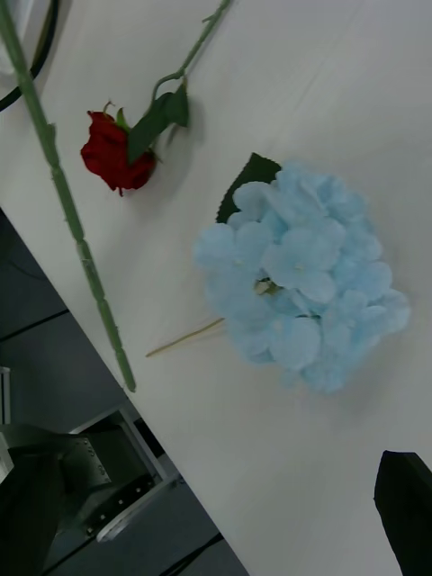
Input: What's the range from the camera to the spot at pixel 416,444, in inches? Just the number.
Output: 10.2
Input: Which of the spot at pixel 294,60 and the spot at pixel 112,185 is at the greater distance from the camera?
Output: spot at pixel 112,185
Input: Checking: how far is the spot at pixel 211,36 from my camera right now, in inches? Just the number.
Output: 14.2
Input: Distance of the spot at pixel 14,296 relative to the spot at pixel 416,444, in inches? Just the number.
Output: 91.2
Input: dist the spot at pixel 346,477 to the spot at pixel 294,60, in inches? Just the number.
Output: 14.1
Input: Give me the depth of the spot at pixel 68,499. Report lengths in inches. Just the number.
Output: 20.7
